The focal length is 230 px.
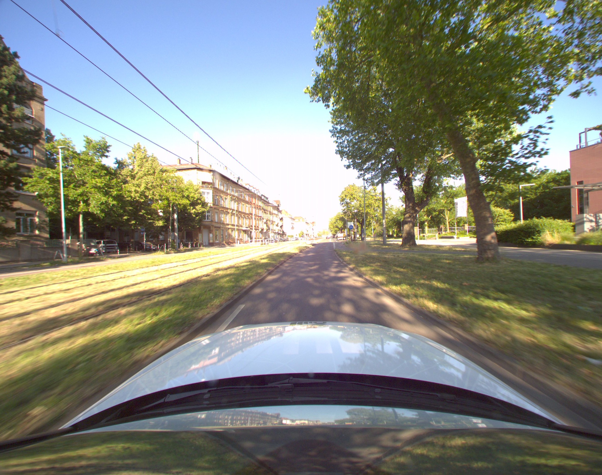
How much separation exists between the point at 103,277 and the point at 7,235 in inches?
852

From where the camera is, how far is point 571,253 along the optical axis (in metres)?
10.1

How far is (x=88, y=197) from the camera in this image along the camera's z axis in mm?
19331

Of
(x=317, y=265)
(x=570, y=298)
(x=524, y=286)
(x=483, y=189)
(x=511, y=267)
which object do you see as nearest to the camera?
(x=570, y=298)

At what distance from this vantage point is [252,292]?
6.24 m

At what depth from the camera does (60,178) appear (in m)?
17.6

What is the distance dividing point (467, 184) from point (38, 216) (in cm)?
4046

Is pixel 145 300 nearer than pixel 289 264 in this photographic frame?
Yes

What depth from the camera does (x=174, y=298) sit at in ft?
16.3

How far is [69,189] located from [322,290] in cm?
2291

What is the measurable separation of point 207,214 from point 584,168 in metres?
63.3

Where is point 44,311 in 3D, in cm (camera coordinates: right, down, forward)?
(-496, 142, 428)

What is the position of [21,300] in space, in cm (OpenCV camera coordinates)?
(-645, 145, 511)

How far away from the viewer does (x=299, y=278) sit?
338 inches

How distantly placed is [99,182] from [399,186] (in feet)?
80.4

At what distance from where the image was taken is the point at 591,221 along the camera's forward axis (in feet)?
78.2

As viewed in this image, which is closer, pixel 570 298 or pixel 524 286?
pixel 570 298

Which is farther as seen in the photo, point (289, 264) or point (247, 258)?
point (247, 258)

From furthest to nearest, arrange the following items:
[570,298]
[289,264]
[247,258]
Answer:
[247,258]
[289,264]
[570,298]

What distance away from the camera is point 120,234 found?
1871 inches

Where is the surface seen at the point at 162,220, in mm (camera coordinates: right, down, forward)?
(-21433, -2245, 33741)

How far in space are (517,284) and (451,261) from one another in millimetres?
4172

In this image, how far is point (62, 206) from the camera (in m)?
19.2
